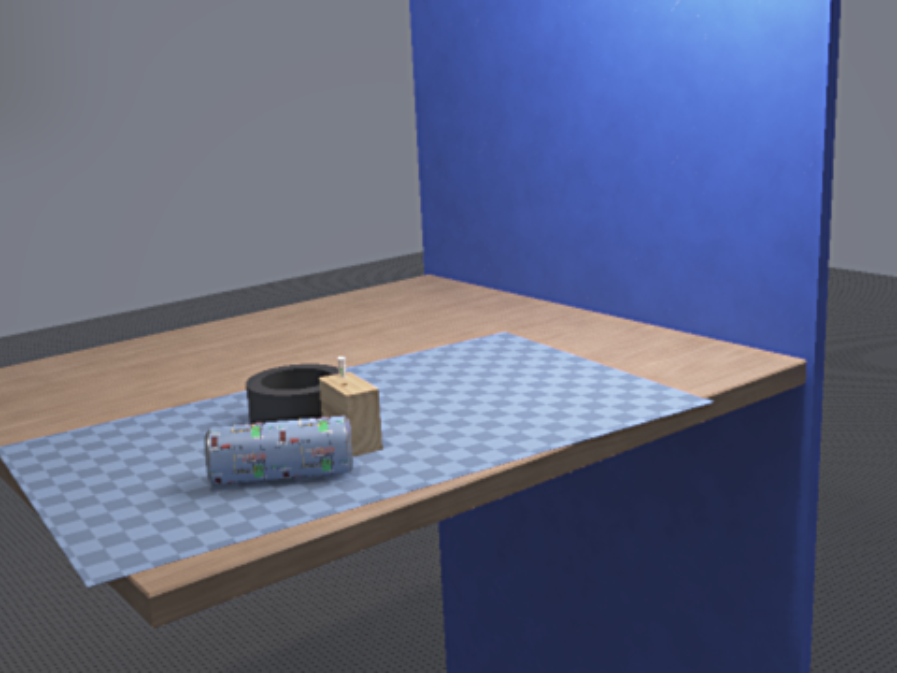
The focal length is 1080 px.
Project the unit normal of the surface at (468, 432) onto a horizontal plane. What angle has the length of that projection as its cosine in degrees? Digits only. 90
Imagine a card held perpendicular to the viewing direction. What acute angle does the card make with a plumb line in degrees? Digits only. 16
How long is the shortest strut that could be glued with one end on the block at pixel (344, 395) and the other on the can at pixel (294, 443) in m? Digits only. 0.007
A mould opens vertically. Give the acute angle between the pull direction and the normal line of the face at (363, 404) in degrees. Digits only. 90
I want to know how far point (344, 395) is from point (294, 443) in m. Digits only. 0.081
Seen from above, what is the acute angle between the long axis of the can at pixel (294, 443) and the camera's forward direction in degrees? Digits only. 83
